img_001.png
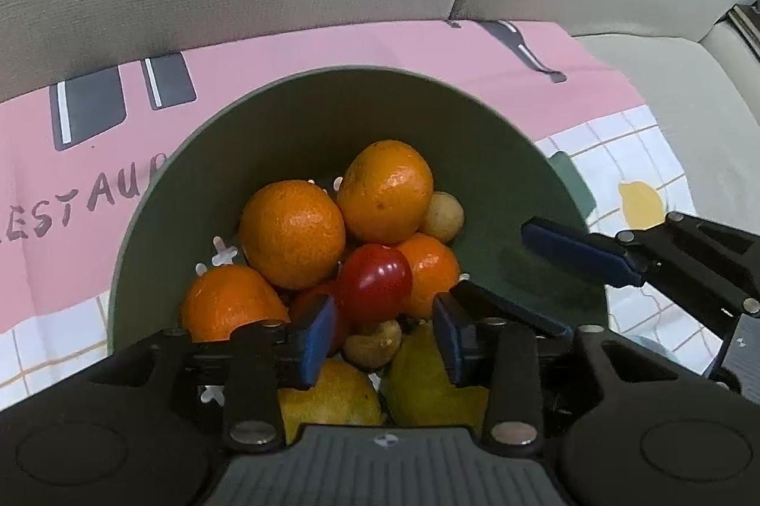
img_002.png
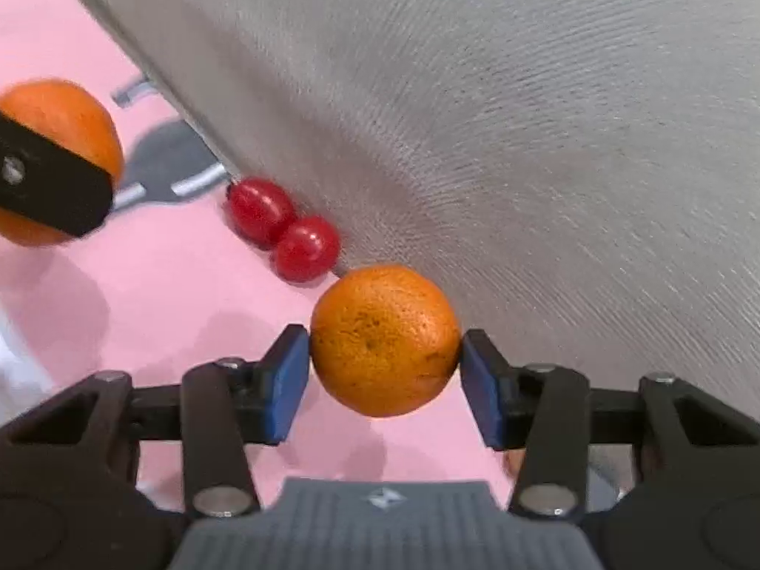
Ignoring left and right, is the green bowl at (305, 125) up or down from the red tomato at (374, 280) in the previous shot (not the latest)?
Up.
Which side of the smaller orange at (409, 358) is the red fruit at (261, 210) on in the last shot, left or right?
Left.
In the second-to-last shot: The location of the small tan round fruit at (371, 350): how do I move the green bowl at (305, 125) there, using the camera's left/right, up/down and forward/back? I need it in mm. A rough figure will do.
24 mm to the right / 87 mm down / 4 mm forward.
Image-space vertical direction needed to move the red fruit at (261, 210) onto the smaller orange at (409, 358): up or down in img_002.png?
Down.
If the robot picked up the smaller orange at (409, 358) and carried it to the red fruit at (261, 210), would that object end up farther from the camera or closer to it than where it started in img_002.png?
Farther.
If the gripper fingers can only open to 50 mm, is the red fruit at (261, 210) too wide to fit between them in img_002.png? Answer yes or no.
No.
